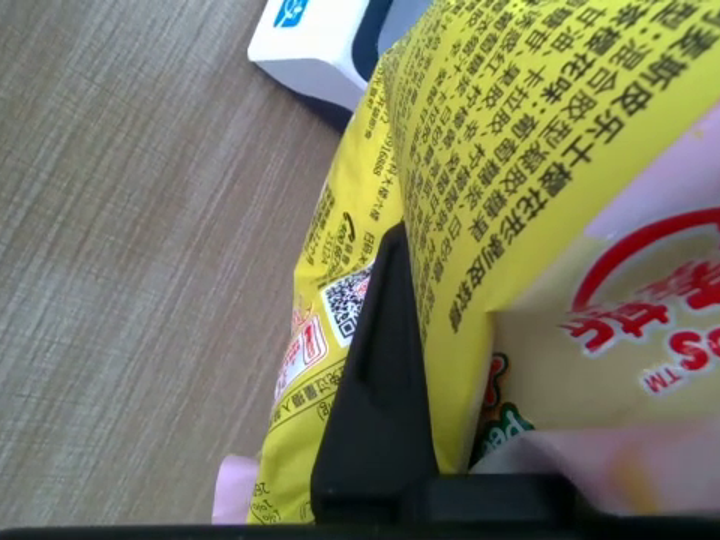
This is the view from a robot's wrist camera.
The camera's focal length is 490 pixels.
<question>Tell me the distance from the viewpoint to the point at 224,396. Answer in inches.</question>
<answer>10.4 inches.</answer>
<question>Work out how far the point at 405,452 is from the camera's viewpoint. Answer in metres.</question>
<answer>0.066 metres.</answer>
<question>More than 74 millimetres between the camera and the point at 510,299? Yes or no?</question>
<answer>No.</answer>
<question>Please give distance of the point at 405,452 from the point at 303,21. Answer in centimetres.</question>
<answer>19.9 centimetres.</answer>
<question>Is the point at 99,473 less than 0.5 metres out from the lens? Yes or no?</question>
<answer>Yes.</answer>
